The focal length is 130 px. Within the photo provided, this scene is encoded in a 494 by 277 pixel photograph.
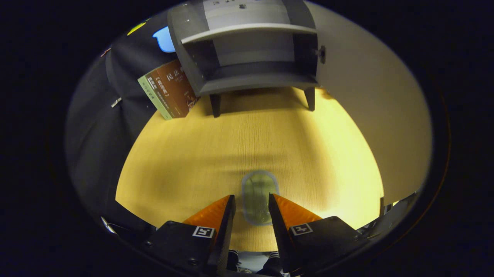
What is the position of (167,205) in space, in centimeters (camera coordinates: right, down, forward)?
(-23.6, 20.4, 26.1)

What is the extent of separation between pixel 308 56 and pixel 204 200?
562mm

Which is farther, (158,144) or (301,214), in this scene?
(158,144)

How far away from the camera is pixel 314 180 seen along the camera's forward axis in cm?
25.6

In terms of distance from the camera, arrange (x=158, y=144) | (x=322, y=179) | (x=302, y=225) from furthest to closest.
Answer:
(x=158, y=144)
(x=322, y=179)
(x=302, y=225)

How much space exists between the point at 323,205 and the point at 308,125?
0.261 metres

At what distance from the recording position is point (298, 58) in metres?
0.388

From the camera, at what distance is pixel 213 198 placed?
0.267 meters

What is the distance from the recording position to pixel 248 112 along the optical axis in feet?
1.372

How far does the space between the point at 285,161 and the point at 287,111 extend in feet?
0.675

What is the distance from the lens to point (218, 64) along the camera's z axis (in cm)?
46.2

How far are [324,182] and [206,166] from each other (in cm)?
29.9

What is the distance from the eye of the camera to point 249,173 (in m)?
0.291

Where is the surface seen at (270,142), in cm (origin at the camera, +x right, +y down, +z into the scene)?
(5.5, -0.3, 33.3)

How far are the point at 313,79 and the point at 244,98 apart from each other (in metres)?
0.275

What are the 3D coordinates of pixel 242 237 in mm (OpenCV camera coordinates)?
(-17, 238, 202)

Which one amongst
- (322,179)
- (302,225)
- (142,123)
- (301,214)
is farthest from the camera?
(142,123)

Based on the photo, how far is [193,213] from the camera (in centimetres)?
24.3

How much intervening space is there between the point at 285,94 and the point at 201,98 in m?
0.373

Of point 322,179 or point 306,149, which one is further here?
point 306,149

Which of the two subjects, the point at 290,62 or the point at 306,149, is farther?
the point at 290,62

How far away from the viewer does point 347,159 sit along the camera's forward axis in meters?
0.266

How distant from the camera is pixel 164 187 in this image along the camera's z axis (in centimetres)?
29.5
